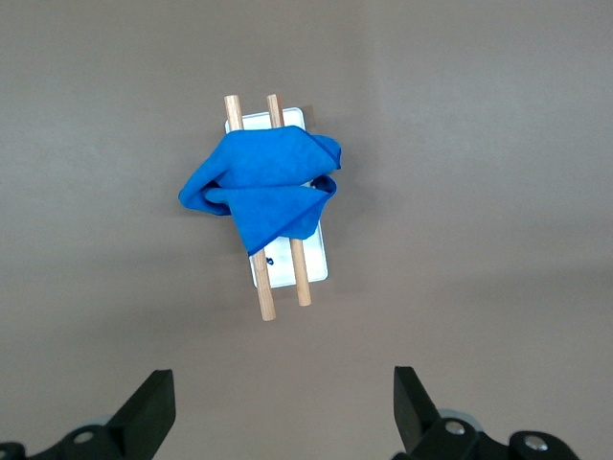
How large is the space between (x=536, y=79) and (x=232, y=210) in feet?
1.459

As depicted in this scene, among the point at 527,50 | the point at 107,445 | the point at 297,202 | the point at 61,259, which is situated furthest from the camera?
the point at 61,259

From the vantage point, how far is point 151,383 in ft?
0.445

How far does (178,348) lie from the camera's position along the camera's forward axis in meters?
0.547

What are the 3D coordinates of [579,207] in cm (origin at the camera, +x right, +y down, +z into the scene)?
(38.4, -3.8, 52.1)

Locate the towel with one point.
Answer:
[259,183]

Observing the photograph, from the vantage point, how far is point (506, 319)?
54.4 centimetres

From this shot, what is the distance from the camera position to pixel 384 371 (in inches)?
21.79

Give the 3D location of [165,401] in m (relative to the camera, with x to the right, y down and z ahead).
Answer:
(-0.055, 0.064, 0.141)

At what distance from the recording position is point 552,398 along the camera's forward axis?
1.839 feet

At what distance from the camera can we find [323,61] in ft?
1.622

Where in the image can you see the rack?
[301,273]

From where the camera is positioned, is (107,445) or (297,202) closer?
(107,445)

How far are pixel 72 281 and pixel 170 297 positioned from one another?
14.2 centimetres

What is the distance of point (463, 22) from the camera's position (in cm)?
48.8

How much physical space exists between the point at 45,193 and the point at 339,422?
1.778 feet

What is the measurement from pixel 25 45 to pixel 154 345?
0.443 m

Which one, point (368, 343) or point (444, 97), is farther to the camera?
point (368, 343)

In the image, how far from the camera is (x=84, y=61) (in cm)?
49.2
